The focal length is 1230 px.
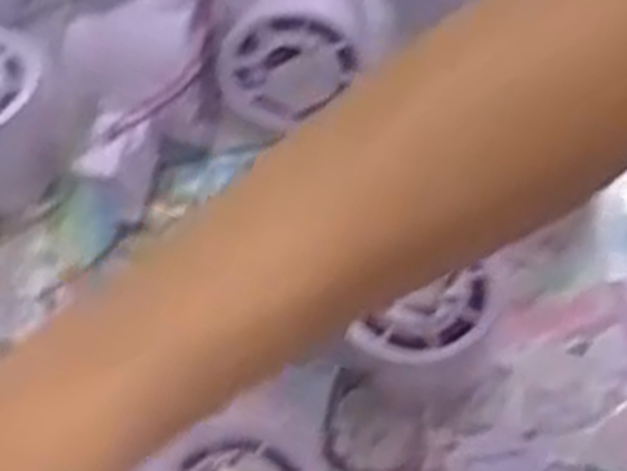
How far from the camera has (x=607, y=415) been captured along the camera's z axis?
44.2 centimetres

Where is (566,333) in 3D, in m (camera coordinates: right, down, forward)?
(0.096, 0.037, 0.462)

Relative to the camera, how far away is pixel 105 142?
479mm

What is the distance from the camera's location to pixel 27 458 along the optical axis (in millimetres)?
292

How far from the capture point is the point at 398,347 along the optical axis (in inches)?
16.16

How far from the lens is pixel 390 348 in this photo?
41.1cm

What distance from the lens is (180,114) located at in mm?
506

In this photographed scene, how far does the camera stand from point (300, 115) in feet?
1.66

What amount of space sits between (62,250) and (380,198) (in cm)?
22.9

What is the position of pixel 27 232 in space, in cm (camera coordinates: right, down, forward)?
(-11.2, 0.0, 50.7)

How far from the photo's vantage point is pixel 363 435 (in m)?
0.45

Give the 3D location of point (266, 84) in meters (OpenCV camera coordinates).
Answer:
(-0.018, -0.059, 0.499)

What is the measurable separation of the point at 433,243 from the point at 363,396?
147mm

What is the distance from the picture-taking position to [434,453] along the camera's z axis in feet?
1.35
